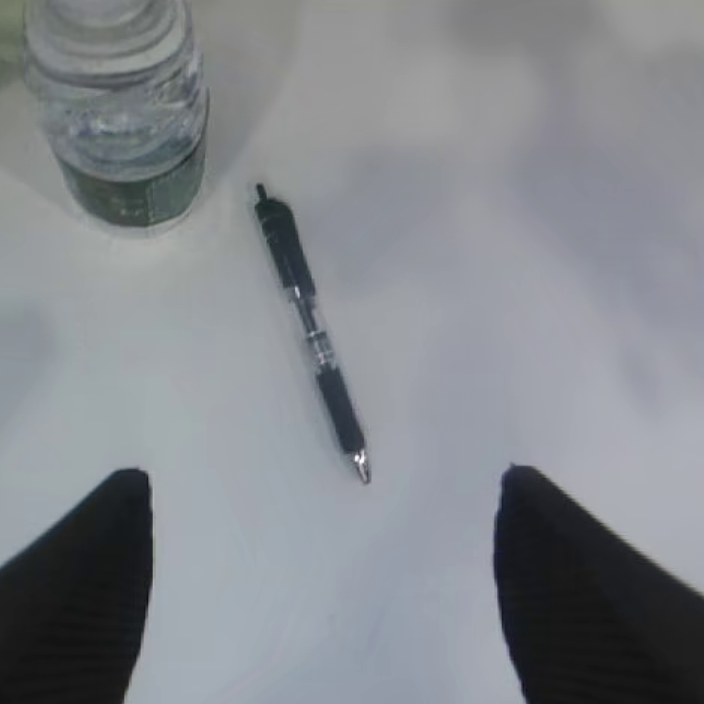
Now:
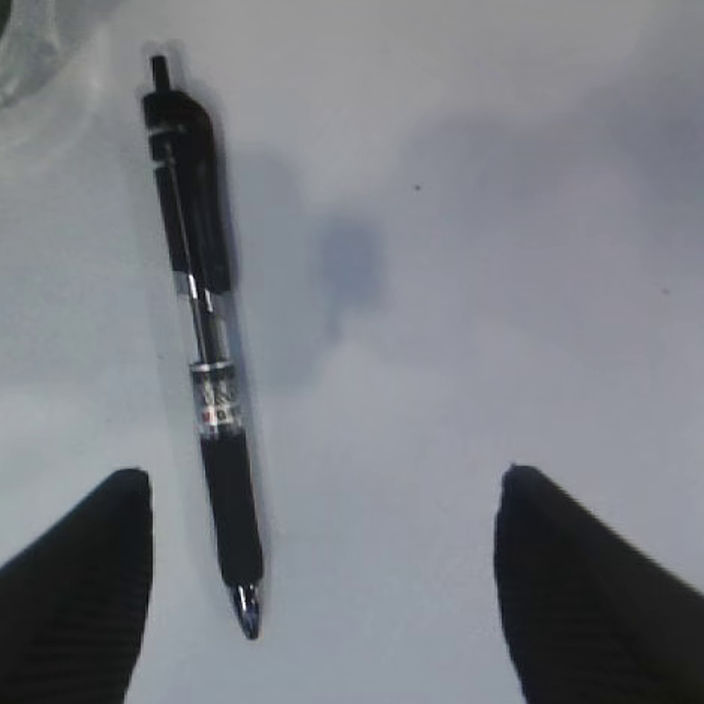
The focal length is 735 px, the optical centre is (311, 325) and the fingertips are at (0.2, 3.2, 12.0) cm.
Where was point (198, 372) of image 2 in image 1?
[309, 337]
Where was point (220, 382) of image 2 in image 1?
[321, 340]
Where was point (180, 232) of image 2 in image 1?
[285, 266]
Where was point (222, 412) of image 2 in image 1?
[325, 355]
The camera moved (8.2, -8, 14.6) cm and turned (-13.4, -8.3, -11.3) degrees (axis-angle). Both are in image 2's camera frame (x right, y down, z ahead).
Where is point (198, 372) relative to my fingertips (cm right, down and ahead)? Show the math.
Match in image 1: (309, 337)
Lens distortion: small
With the camera's turn undone = (309, 337) rotated by (13.4, 8.3, 11.3) degrees = (432, 173)
Parallax in x = 432 − 198 = 234 px
Pixels from centre = 432 − 311 = 121 px
Depth = (focal length × move right − pixels from centre × move ahead) ÷ parallax = (735 × 8.2 − 121 × 14.6) ÷ 234 = (6027 − 1766.6) ÷ 234 = 4260.4 ÷ 234 = 18.2 cm
Right of the camera = (x − centre x) × depth ÷ focal length = (198 − 311) × 18.2 ÷ 735 = -2.8 cm
Down from the camera = (y − centre y) × depth ÷ focal length = (372 − 325) × 18.2 ÷ 735 = 1.2 cm
Offset = (right, down, depth) − fingertips = (-2.8, 1.2, 18.2) − (0.2, 3.2, 12.0) = (-3.0, -2.0, 6.2) cm
Between the fingers? no
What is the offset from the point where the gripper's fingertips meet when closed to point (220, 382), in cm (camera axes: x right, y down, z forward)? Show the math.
Match in image 1: (321, 340)
Lens distortion: small
With the camera's turn undone = (321, 340) rotated by (13.4, 8.3, 11.3) degrees = (444, 178)
Parallax in x = 444 − 220 = 224 px
Pixels from centre = 444 − 311 = 133 px
Depth = (focal length × move right − pixels from centre × move ahead) ÷ parallax = (735 × 8.2 − 133 × 14.6) ÷ 224 = (6027 − 1941.8) ÷ 224 = 4085.2 ÷ 224 = 18.2 cm
Right of the camera = (x − centre x) × depth ÷ focal length = (220 − 311) × 18.2 ÷ 735 = -2.3 cm
Down from the camera = (y − centre y) × depth ÷ focal length = (382 − 325) × 18.2 ÷ 735 = 1.4 cm
Offset = (right, down, depth) − fingertips = (-2.3, 1.4, 18.2) − (0.2, 3.2, 12.0) = (-2.5, -1.8, 6.2) cm
Between the fingers? no
